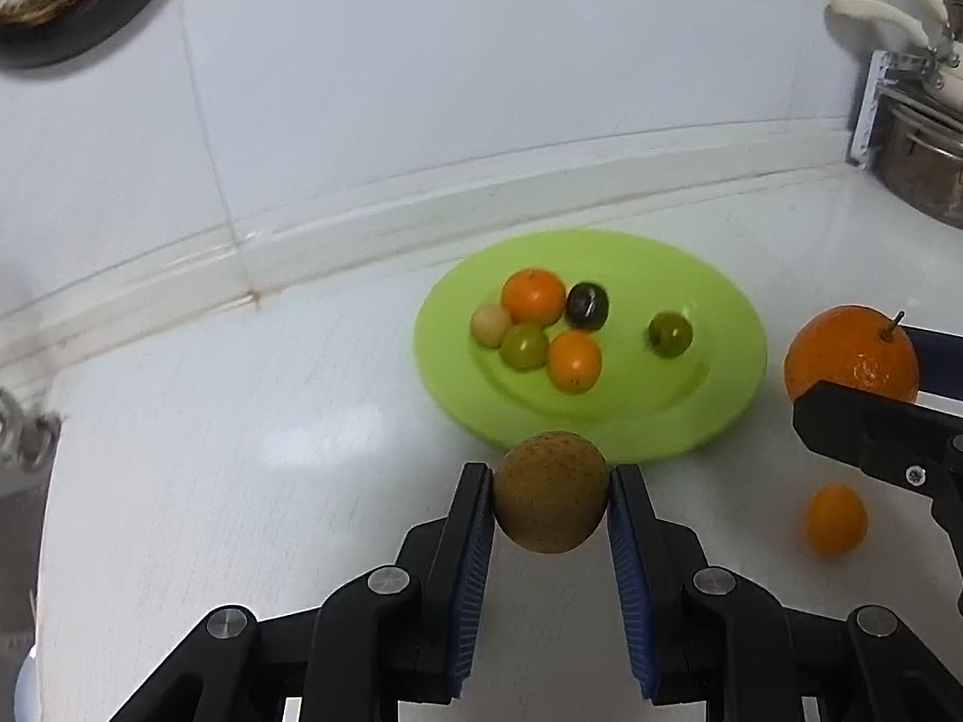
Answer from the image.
Determine the physical width of the tan fruit seen at (548,485). Use millimeters. A rough figure will do. Digits only.
23
Which is the more faraway one, the steel pot seen at (932,165) or the green plate?
steel pot
